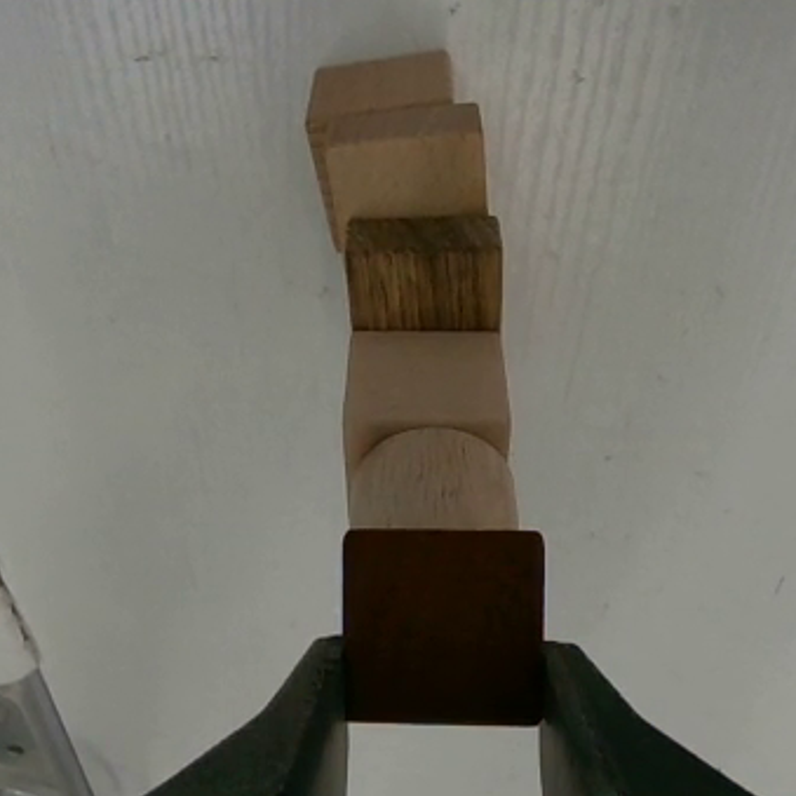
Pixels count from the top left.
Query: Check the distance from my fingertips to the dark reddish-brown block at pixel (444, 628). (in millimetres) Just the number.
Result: 16
